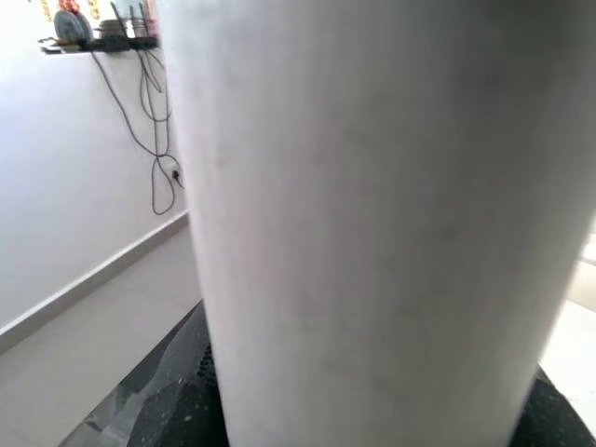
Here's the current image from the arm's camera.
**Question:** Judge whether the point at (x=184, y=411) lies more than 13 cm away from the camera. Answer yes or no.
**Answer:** No

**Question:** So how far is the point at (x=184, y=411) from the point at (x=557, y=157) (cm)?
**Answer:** 6.3 cm

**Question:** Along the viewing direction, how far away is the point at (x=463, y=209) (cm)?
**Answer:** 4.2 cm

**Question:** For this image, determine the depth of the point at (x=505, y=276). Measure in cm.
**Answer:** 4.7 cm

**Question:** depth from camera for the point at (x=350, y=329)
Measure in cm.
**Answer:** 5.1 cm

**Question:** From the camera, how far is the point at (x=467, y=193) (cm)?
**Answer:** 4.1 cm

